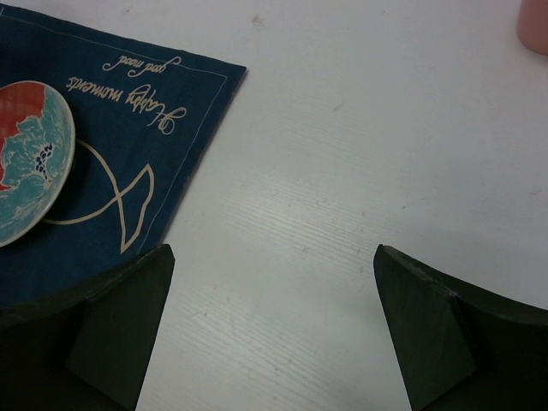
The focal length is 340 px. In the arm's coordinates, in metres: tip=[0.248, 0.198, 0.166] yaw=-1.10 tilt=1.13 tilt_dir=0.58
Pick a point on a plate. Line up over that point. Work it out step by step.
Plate: pixel (37, 123)
Going straight down, the gripper lands at: (319, 273)
Offset right in the image ≈ -0.346 m
Offset up in the image ≈ 0.193 m
Image right, in the arm's axes = (cos(yaw), sin(yaw)) = (cos(-1.10), sin(-1.10)) = (0.454, -0.891)
Image up, in the arm's axes = (-sin(yaw), cos(yaw)) = (0.891, 0.454)
Move = offset right · image right + offset up · image up = -0.346 · (0.454, -0.891) + 0.193 · (0.891, 0.454) = (0.015, 0.396) m
Goal = tip + move = (0.248, 0.198) + (0.015, 0.396) = (0.263, 0.594) m
Distance to move = √(0.015² + 0.396²) = 0.396 m
Lined up before moving (within 0.02 m)? 0.396 ≥ 0.02, so no
